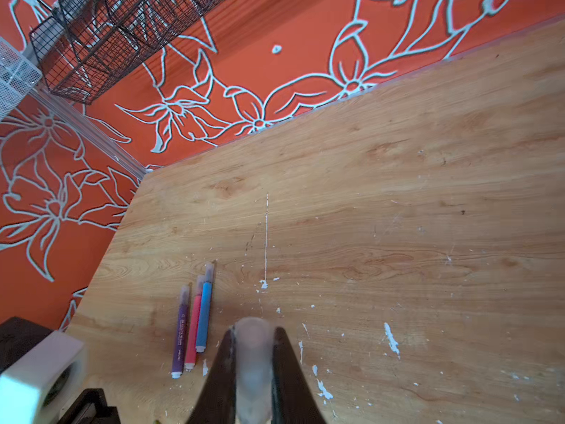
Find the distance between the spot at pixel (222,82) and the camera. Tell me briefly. About 0.535 m from the camera.
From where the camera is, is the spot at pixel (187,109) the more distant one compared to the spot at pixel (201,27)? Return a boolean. true
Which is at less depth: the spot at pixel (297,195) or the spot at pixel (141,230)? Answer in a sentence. The spot at pixel (297,195) is closer.
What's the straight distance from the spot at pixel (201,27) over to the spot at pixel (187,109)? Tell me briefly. Estimated: 0.199 m.
